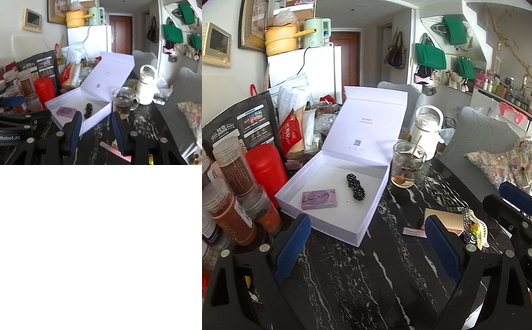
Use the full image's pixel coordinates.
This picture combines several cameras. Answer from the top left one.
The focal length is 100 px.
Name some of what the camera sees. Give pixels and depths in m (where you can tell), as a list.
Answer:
- pink strip (111, 148): 0.277 m
- black dotted hair clip (88, 109): 0.438 m
- purple flat case (66, 111): 0.430 m
- open white box (69, 119)

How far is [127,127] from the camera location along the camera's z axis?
0.090m

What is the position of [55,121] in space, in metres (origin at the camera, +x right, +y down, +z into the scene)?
(-0.188, 0.159, 0.372)

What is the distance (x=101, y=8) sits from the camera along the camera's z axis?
3.250 ft

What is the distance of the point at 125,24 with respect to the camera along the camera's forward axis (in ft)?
11.498

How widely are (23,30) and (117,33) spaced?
3.792 meters

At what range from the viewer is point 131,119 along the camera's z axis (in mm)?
406

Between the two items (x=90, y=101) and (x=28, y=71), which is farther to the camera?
(x=90, y=101)

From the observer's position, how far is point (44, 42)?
28.21 inches

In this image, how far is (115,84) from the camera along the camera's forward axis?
47.2 cm

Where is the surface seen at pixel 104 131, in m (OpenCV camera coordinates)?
(0.016, 0.185, 0.355)

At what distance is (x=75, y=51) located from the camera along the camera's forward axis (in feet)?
2.302

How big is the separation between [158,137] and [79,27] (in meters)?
1.208

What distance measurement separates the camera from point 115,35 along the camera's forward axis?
3.716 metres

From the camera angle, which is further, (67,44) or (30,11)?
(67,44)

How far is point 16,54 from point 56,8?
661 mm

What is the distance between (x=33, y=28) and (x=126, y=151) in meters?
0.806
